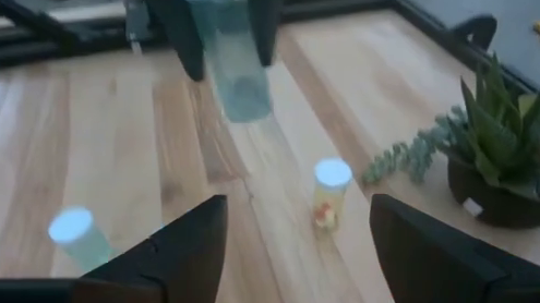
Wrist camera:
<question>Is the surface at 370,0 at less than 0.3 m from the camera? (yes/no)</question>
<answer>no</answer>
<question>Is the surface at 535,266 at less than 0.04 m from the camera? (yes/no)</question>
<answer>no</answer>
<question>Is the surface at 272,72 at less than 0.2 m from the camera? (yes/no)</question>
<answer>no</answer>
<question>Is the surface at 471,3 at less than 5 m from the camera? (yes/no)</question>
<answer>yes</answer>
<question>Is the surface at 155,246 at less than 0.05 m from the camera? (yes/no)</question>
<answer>no</answer>
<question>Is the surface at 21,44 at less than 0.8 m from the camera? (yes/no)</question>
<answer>yes</answer>
